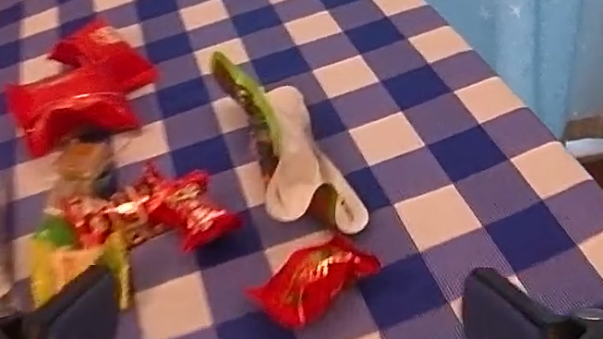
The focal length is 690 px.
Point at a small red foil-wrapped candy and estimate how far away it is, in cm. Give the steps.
Position in the image: (314, 275)
Edge pixels: (269, 314), (354, 246)
Size in the image = sqrt((354 - 269)^2 + (314 - 246)^2) = 109 px
Actual size ≈ 4.0 cm
Depth = focal length * actual size / size in the image = 690 * 4.0 / 109 = 25.3 cm
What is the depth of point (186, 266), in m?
0.281
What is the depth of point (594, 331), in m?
0.084
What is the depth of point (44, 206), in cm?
32.5
